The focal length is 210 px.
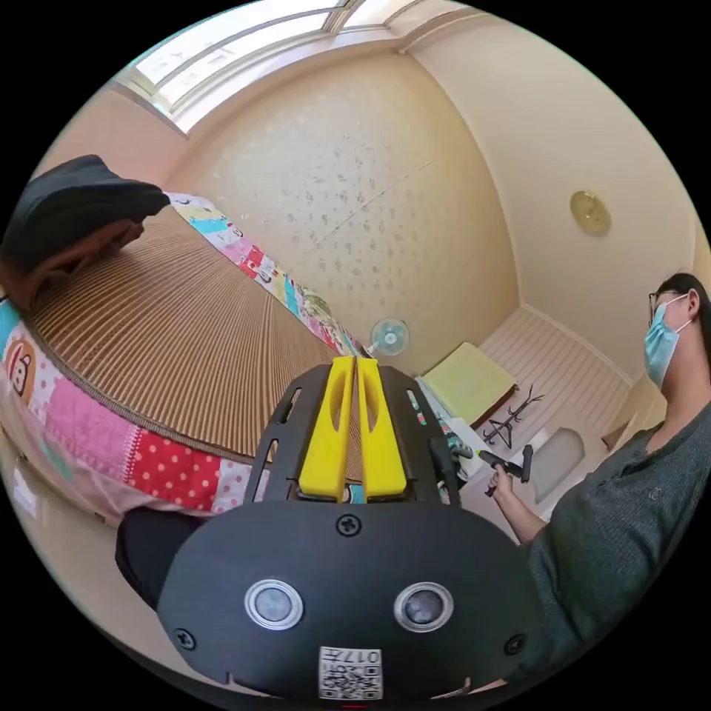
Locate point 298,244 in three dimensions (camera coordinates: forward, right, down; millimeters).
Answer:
(1629, -533, -1049)

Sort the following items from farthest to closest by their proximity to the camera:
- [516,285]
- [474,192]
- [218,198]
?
[516,285]
[474,192]
[218,198]

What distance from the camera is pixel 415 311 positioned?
2.42 meters

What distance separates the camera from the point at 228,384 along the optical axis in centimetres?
39.2

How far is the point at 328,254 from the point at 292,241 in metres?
0.34

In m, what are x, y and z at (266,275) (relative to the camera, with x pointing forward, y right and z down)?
(1.232, -0.602, -0.574)

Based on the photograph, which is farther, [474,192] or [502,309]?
[502,309]

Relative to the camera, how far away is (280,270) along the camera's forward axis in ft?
5.40

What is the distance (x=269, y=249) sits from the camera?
1.57 meters

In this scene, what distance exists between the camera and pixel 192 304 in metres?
0.44

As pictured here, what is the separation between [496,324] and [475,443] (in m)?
2.62

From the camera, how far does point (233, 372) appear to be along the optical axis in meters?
0.43

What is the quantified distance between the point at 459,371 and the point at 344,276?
202.8cm

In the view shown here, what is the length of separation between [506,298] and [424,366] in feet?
5.71

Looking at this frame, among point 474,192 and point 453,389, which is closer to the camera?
point 474,192

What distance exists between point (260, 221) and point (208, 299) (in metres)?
1.39

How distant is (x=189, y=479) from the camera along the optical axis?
8.32 inches

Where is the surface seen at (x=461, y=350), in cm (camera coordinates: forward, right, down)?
(293.1, 155.0, -19.1)

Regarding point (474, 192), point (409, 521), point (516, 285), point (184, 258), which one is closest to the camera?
point (409, 521)

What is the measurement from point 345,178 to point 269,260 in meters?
0.99

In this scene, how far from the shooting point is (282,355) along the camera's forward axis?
2.303ft

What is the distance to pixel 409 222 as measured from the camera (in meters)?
1.77
